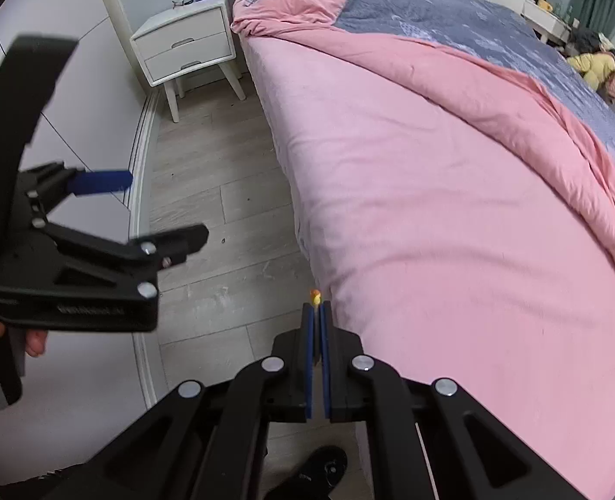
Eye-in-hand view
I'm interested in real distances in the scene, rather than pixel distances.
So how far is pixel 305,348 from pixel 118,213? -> 84.7 cm
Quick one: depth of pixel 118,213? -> 67.1 cm
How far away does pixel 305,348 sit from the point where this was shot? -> 8.9 cm
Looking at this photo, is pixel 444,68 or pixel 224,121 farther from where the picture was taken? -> Pixel 224,121
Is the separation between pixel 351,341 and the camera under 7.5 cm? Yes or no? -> No
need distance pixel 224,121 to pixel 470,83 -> 97.6 cm
